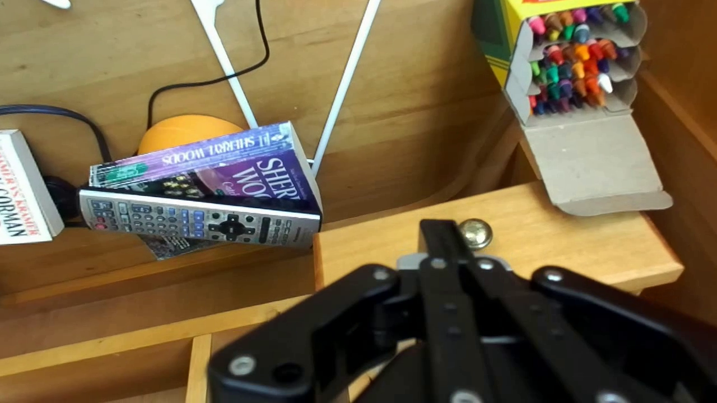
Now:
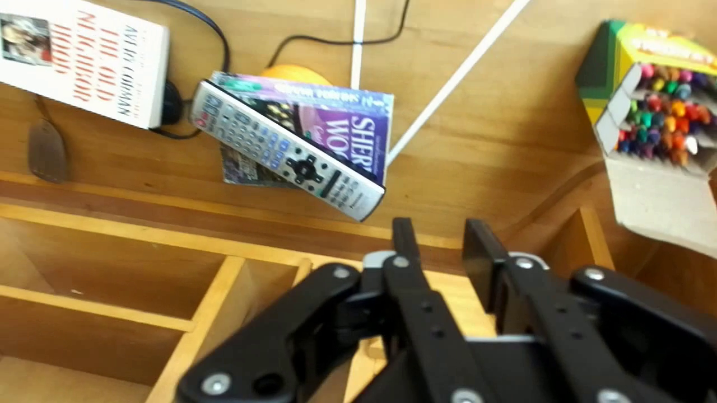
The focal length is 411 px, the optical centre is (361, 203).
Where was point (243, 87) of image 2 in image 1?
[128, 173]
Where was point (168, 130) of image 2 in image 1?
[76, 221]
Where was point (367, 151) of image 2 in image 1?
[287, 184]
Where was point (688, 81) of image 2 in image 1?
[583, 21]
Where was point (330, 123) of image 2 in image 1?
[237, 175]
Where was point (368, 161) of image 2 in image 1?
[293, 191]
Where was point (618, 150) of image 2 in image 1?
[534, 114]
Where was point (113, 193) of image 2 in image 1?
[59, 289]
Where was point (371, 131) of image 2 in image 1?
[281, 167]
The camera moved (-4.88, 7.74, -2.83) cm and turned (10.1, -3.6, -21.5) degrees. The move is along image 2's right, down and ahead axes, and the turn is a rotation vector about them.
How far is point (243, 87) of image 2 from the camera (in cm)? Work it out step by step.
In image 1: (128, 173)
Lens distortion: small
Without the rotation = (128, 173) rotated by (-10.1, 3.6, 21.5) degrees = (176, 169)
Disparity in y = 169 − 87 = 82 px
Pixels from centre = 169 − 203 = -34 px
Depth = (focal length × move down − pixels from centre × move ahead) ÷ disparity = (411 × 7.74 − (-34) × (-2.83)) ÷ 82 = (3181.14 − 96.22) ÷ 82 = 3084.92 ÷ 82 = 37.6 cm
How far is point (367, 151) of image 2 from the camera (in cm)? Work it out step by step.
In image 1: (287, 184)
Lens distortion: small
Without the rotation = (287, 184) rotated by (-10.1, 3.6, 21.5) degrees = (311, 234)
Disparity in y = 234 − 151 = 83 px
Pixels from centre = 234 − 203 = 31 px
Depth = (focal length × move down − pixels from centre × move ahead) ÷ disparity = (411 × 7.74 − 31 × (-2.83)) ÷ 83 = (3181.14 − (-87.73)) ÷ 83 = 3268.87 ÷ 83 = 39.4 cm
